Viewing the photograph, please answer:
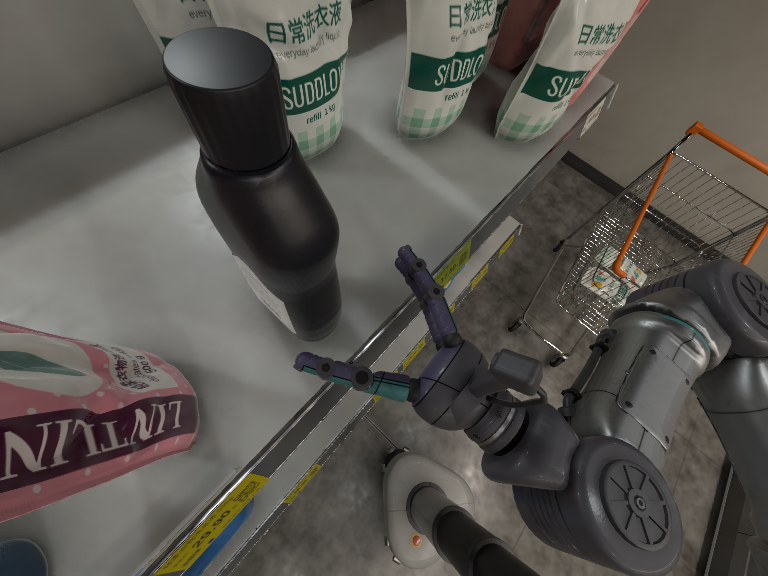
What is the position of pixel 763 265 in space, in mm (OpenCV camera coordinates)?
(2831, -168, 2247)

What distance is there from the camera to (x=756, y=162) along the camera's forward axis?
4.371 ft

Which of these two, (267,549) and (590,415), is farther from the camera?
(267,549)

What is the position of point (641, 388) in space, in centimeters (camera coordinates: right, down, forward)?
(16.8, 6.5, 19.6)

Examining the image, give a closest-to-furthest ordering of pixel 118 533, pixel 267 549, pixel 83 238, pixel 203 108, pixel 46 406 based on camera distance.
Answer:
pixel 203 108 < pixel 46 406 < pixel 118 533 < pixel 83 238 < pixel 267 549

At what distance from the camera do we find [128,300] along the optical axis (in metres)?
0.312

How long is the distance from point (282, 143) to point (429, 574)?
189.8 centimetres

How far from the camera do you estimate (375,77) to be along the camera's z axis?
516mm

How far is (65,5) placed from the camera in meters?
0.329

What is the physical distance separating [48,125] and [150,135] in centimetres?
11.5

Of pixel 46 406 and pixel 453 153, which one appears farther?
pixel 453 153

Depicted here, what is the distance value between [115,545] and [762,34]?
3.065m

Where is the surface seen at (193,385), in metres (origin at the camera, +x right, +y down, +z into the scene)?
(-0.182, 0.093, 0.288)

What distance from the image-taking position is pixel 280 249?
156 millimetres

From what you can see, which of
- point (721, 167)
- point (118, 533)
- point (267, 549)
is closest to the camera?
point (118, 533)

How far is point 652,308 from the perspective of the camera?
0.239 m

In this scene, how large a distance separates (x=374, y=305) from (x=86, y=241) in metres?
0.324

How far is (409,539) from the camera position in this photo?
1.229 metres

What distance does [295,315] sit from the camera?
9.46 inches

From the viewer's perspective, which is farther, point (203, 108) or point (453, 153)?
point (453, 153)

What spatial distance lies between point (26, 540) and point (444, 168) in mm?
561

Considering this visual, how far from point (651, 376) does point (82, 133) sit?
2.136ft

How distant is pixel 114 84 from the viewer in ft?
1.323
